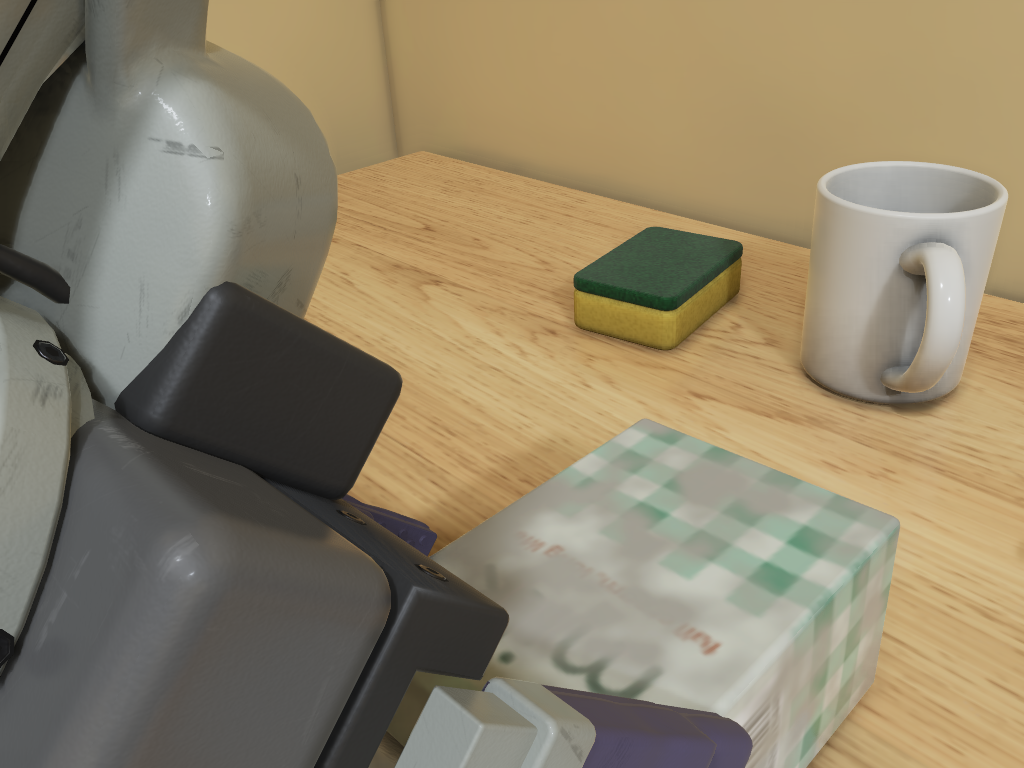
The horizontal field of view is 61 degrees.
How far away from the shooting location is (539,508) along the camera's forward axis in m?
0.250

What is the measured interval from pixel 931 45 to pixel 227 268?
0.517m

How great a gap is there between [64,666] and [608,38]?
0.667 meters

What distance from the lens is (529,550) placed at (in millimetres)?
234

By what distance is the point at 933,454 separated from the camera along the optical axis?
14.99 inches

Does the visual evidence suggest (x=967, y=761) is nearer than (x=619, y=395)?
Yes

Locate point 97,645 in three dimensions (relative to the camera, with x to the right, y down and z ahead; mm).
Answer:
(-37, 23, 78)

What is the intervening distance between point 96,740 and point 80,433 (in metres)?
0.034

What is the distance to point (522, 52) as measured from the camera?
74.0 centimetres

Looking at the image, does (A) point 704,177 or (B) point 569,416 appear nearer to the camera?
(B) point 569,416

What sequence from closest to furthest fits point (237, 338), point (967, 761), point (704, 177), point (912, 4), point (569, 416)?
point (237, 338), point (967, 761), point (569, 416), point (912, 4), point (704, 177)

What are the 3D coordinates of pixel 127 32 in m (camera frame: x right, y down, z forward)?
(-0.043, -0.040, 0.099)

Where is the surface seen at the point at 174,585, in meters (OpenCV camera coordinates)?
(-0.030, 0.018, 0.078)

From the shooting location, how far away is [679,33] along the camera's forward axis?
0.623 m

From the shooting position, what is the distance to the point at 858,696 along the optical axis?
0.829ft

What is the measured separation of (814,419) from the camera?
0.409 metres

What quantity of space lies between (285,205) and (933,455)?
13.48 inches

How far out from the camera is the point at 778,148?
601 mm

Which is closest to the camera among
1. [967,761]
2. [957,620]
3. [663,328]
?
[967,761]

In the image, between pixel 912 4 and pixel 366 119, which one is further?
pixel 366 119

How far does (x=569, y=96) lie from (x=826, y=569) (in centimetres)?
57.7

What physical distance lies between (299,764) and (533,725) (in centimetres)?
2.9

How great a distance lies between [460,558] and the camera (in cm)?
23.3
